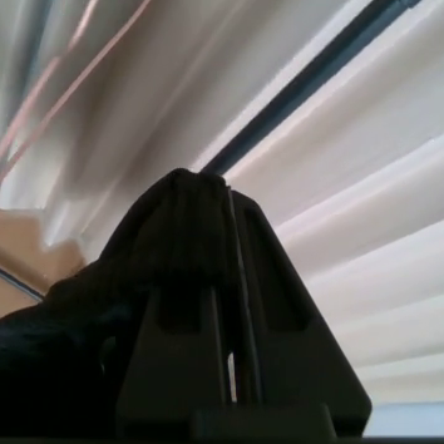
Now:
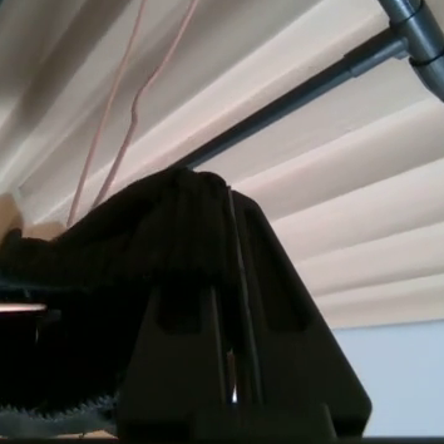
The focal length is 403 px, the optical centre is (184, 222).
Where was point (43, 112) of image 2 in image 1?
[93, 151]
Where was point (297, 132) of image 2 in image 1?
[366, 147]
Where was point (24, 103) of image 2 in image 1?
[77, 146]
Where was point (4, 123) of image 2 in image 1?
[62, 169]
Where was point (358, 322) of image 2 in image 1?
out of view
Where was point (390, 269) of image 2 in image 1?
out of view
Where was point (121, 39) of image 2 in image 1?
[158, 62]
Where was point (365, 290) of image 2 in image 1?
out of view
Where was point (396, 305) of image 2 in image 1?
out of view
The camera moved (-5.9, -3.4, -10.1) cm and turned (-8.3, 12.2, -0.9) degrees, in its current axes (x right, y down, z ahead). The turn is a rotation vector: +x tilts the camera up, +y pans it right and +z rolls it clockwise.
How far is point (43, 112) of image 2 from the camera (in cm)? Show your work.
Match in image 1: (93, 151)
Lens distortion: small
With the camera's turn undone = (93, 151) rotated by (8.3, -12.2, 0.9) degrees = (-7, 78)
Disparity in x = -7 - 43 = -50 px
Pixels from centre = -7 - 184 = -191 px
Depth = (focal length × move right - pixels from centre × move ahead) / disparity = (403 × (-5.9) - (-191) × (-10.1)) / (-50) = (-2377.7 - 1929.1) / (-50) = -4306.8 / (-50) = 86.1 cm
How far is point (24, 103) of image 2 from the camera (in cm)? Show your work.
Match in image 1: (77, 146)
Lens distortion: small
With the camera's turn undone = (77, 146) rotated by (8.3, -12.2, 0.9) degrees = (-27, 71)
Disparity in x = -27 - 24 = -51 px
Pixels from centre = -27 - 184 = -211 px
Depth = (focal length × move right - pixels from centre × move ahead) / disparity = (403 × (-5.9) - (-211) × (-10.1)) / (-51) = (-2377.7 - 2131.1) / (-51) = -4508.8 / (-51) = 88.4 cm
